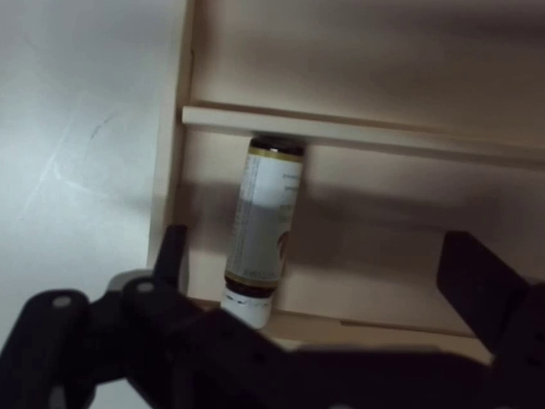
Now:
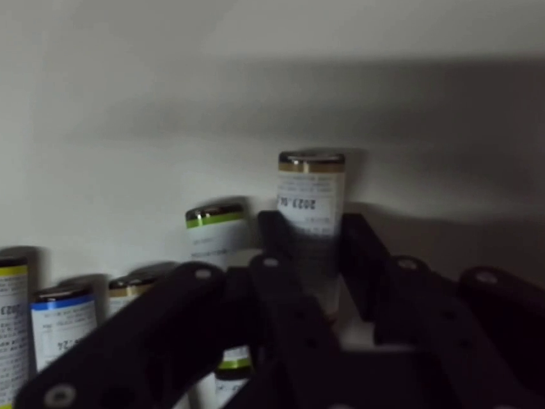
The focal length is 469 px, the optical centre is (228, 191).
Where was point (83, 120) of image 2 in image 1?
out of view
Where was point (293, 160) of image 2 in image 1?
moved
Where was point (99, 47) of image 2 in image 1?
out of view
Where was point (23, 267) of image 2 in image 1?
out of view
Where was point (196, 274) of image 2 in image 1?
on the gripper
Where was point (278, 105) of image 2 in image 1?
out of view
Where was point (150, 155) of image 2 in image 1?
out of view
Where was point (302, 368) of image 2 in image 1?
on the gripper
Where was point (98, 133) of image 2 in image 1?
out of view
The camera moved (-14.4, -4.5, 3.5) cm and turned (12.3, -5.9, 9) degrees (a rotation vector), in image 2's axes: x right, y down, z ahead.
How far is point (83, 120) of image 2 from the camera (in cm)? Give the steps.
Same point in image 1: out of view, so can't triangulate
Estimated depth ≈ 20.6 cm
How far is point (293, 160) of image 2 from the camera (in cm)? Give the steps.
Same point in image 1: it moved, so can't triangulate
Estimated depth ≈ 16.0 cm
